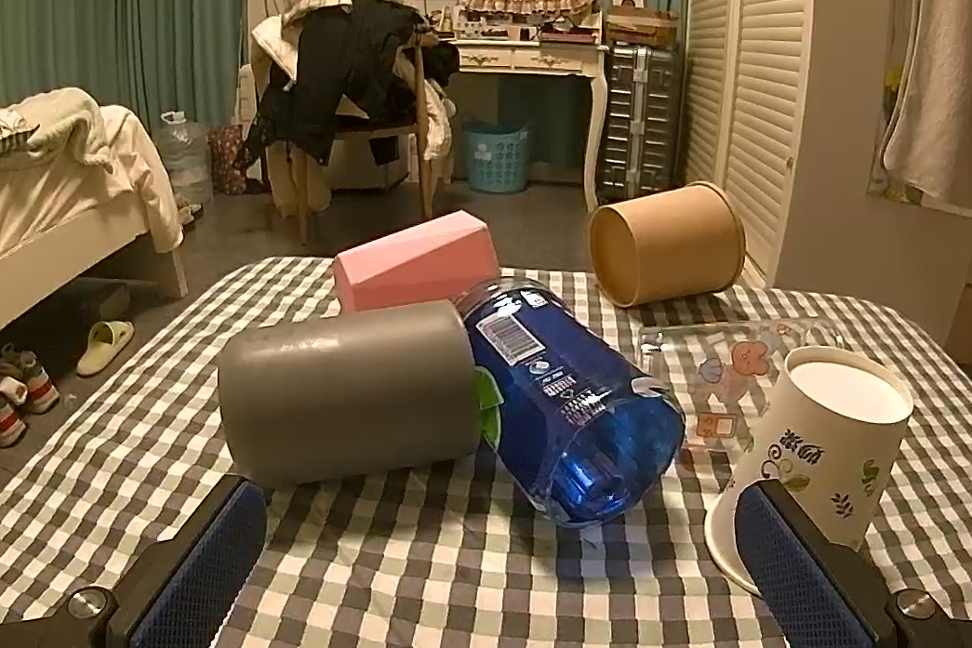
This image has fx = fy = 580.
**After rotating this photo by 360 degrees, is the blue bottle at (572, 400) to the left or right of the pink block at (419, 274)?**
right

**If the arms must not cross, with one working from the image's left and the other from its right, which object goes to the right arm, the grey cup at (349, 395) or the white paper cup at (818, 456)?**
the white paper cup

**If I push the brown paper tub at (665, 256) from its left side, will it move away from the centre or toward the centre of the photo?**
away from the centre

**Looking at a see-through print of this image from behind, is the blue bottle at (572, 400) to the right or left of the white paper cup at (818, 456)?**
right

